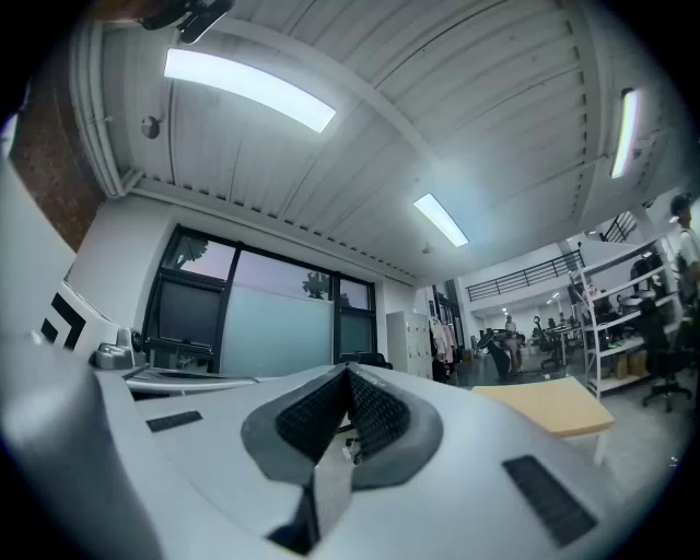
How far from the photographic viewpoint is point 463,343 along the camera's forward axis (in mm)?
5774

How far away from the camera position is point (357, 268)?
2.833 metres

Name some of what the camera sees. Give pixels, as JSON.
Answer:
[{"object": "table", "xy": [548, 406]}]

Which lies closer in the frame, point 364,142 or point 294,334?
point 364,142

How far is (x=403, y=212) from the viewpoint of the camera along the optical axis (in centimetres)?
192.8

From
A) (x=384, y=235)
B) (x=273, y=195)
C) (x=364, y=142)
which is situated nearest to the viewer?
(x=364, y=142)

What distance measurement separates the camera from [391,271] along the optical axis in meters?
3.319

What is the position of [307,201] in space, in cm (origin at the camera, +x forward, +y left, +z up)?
(178.1, 47.4, 93.1)

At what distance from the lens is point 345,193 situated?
5.478ft

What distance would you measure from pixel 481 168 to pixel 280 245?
2551 mm

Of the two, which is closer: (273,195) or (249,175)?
(249,175)

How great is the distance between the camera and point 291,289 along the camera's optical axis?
92.59 inches

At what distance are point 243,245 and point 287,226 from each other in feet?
2.199

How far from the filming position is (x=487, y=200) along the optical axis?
1.563 metres

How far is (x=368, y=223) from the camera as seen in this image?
7.026 feet

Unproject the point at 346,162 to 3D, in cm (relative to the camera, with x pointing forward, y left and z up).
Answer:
(132.9, 2.5, 110.1)

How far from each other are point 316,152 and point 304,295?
6.102 feet

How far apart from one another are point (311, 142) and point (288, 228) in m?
1.182
